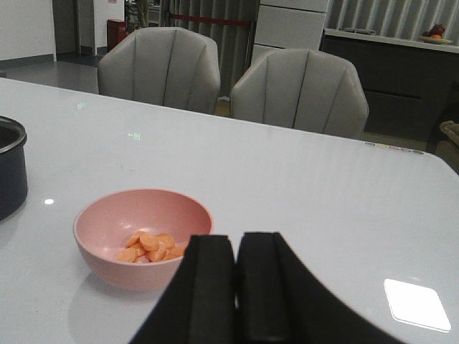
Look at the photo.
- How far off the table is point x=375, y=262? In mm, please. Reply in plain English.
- It's 0 mm up.
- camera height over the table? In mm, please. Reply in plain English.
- It's 260 mm up.
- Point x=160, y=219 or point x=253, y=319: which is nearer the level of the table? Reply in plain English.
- It's point x=160, y=219.
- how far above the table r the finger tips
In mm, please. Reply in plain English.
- I'd estimate 185 mm.
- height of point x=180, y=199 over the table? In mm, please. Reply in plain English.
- It's 51 mm up.
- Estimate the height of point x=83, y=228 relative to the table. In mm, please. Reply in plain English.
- Its height is 48 mm.
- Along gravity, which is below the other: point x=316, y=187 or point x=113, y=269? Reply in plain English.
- It's point x=316, y=187.
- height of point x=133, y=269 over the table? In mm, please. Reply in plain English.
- Its height is 53 mm.
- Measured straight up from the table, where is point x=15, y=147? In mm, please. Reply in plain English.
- It's 88 mm up.
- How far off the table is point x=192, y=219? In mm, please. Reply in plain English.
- Its height is 38 mm.
